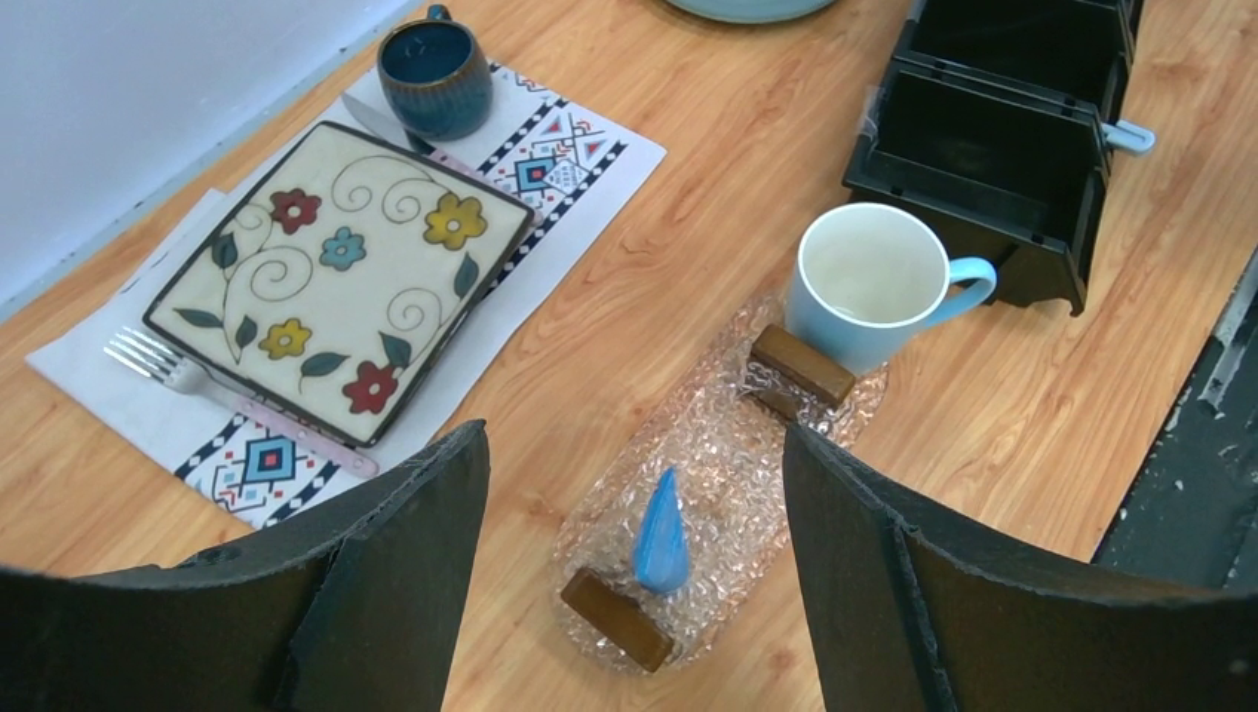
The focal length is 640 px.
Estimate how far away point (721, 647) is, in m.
0.38
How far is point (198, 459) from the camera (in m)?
0.43
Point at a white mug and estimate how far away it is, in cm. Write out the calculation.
Pixel: (876, 273)
Opposite edges: (836, 362), (924, 222)
Span in pixels = sqrt((924 - 836)^2 + (362 - 222)^2) = 165 px
Actual span: about 9.4 cm
Distance = focal length * actual span / span in pixels = 640 * 9.4 / 165 = 36.5 cm
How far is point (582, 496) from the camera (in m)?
0.42
